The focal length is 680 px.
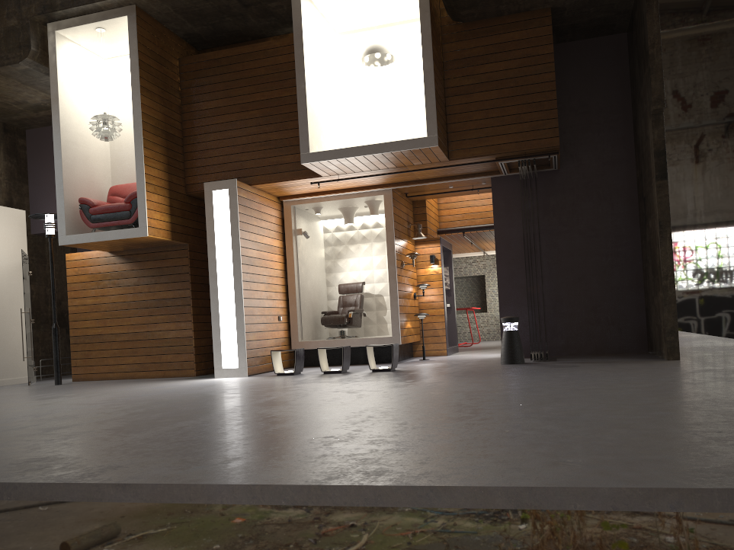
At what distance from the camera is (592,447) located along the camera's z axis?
3.36 metres

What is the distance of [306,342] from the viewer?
12.0m

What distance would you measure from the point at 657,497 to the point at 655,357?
7.38 meters

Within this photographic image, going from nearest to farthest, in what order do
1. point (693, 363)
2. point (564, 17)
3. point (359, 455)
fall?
1. point (359, 455)
2. point (693, 363)
3. point (564, 17)

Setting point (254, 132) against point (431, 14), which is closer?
point (431, 14)

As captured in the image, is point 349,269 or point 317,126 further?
point 349,269

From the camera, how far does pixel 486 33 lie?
33.3 ft

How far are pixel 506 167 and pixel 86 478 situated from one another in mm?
8488

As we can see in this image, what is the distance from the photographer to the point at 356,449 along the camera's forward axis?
370 cm

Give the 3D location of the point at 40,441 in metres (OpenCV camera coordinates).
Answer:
(-2.31, 1.18, 4.72)

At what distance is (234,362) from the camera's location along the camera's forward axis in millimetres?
10446

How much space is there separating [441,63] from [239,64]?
3.36m

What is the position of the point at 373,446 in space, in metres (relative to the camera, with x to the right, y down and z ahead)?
(0.04, 0.96, 3.74)

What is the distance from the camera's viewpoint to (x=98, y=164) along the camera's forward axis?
1156 centimetres

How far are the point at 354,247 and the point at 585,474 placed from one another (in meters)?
10.9

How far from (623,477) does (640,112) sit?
834 centimetres

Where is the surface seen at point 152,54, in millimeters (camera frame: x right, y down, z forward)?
(-3361, -3453, 10819)

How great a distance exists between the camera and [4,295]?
1201 centimetres

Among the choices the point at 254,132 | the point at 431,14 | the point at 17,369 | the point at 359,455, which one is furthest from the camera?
the point at 17,369

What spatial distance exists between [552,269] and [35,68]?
29.3 feet

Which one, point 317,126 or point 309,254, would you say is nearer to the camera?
point 317,126

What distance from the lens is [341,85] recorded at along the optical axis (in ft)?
37.9

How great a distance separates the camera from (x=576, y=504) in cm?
260
